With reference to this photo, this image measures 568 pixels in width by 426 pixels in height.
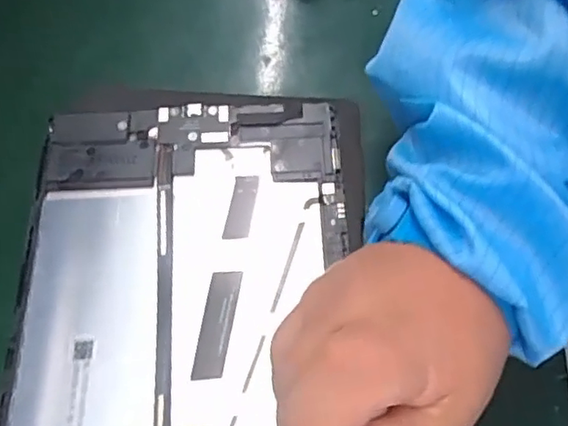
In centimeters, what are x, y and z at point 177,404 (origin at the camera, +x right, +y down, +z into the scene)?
(-4.3, 7.8, 25.6)

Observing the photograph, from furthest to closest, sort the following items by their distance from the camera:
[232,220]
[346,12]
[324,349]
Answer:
1. [346,12]
2. [232,220]
3. [324,349]

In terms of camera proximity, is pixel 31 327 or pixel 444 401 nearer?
pixel 444 401

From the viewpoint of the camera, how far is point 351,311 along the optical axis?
185 mm

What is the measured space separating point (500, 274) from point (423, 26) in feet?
0.353

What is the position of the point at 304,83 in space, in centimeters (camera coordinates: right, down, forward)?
(1.3, -8.0, 34.0)

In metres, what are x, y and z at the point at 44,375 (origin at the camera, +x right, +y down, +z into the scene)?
(-0.100, 0.067, 0.262)

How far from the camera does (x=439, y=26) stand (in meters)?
0.227

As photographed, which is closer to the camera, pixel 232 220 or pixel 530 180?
pixel 530 180

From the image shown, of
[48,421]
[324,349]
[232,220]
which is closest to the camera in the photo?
[324,349]

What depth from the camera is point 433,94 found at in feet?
0.719

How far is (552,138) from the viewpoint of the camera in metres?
0.214

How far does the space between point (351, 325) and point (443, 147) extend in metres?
0.082

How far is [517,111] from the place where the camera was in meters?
0.210

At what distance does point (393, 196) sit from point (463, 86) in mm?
52

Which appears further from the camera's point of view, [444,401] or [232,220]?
[232,220]

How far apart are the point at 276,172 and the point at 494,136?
11.8 centimetres

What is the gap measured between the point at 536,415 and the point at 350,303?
5.85 inches

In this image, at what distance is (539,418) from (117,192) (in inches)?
9.05

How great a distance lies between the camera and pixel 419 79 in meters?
0.225

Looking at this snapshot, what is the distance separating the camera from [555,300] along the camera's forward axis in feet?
0.683

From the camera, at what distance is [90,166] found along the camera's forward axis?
29.0 centimetres

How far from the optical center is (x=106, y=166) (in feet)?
0.954
